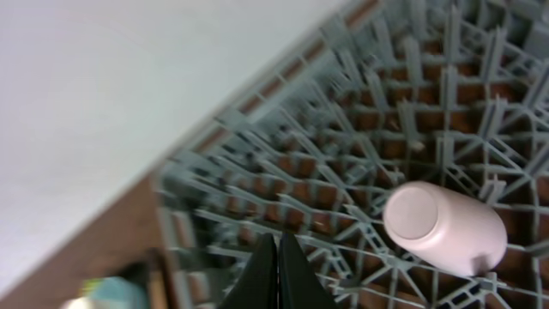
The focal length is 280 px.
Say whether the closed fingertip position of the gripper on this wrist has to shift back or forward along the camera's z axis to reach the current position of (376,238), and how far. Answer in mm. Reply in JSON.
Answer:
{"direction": "forward", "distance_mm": 221}

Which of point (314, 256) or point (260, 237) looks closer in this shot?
point (314, 256)

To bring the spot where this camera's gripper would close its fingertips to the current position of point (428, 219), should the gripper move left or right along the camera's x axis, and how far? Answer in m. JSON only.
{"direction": "right", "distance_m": 0.125}

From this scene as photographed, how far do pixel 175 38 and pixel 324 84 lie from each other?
0.797 ft

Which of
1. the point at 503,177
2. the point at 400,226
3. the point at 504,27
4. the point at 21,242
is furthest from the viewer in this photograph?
the point at 21,242

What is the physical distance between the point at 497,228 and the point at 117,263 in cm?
59.9

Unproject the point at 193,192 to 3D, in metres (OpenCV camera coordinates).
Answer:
(-0.130, 0.065, 0.462)

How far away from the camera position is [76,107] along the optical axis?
444 mm

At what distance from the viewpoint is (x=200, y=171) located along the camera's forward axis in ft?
1.527

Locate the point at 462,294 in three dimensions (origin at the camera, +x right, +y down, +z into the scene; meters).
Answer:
(0.181, 0.134, 0.262)

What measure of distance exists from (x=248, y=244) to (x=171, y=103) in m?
0.287

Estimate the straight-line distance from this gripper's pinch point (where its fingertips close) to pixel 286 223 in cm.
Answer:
30.3

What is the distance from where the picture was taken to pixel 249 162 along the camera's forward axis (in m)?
0.452

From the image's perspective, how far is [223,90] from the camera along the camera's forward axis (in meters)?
0.535

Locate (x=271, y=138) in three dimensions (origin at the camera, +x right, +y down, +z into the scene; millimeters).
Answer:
(-1, -23, 447)

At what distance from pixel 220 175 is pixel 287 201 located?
13.5 centimetres

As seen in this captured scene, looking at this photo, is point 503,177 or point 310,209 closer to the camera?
point 503,177

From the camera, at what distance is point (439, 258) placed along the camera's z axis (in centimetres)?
22.8

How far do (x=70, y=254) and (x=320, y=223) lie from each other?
0.596 meters

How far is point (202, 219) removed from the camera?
0.436m

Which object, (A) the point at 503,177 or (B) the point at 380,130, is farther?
(B) the point at 380,130

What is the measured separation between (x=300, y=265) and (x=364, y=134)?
328 mm

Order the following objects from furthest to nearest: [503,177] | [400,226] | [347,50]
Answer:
[347,50] → [503,177] → [400,226]

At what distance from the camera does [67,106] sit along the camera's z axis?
1.434 feet

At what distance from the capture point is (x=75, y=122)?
460 millimetres

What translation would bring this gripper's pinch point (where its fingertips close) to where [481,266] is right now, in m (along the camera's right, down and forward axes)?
(0.179, 0.062, 0.140)

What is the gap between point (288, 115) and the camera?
44.6cm
